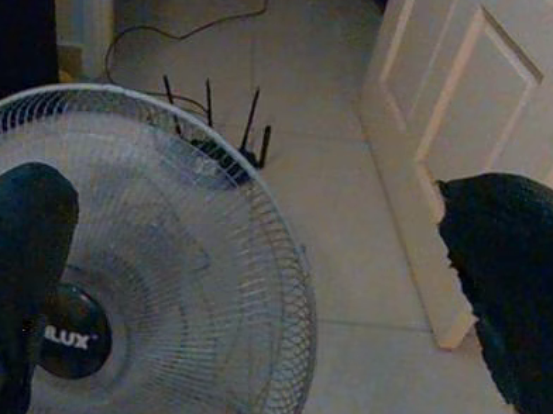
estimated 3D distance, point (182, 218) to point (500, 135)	0.53 m
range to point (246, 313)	0.53 m
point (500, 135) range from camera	0.84 m
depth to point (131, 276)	0.52 m
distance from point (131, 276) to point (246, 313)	0.11 m
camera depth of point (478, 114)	0.88 m
